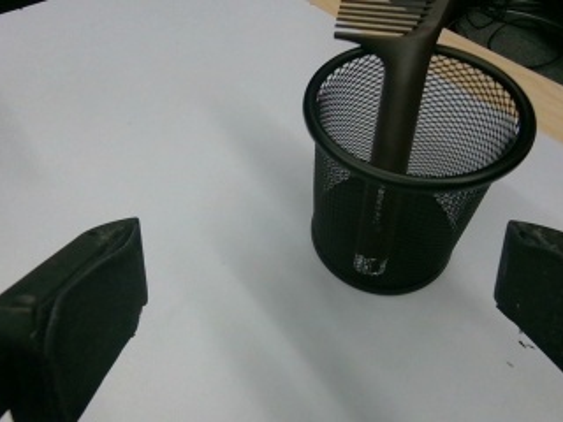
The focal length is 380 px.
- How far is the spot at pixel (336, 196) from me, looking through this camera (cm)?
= 17.2
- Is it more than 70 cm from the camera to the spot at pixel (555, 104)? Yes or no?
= no
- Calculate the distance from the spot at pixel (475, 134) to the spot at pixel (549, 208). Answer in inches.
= 4.2
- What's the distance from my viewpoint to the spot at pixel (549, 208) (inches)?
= 9.2
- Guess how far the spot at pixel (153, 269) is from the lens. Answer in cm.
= 22.6
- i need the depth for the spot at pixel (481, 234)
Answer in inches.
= 8.9
